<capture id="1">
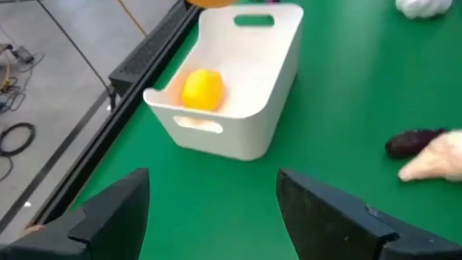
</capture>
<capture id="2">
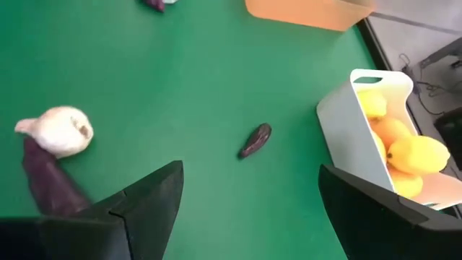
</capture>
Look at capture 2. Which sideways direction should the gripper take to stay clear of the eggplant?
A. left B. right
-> B
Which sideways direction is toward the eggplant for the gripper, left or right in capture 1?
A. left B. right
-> B
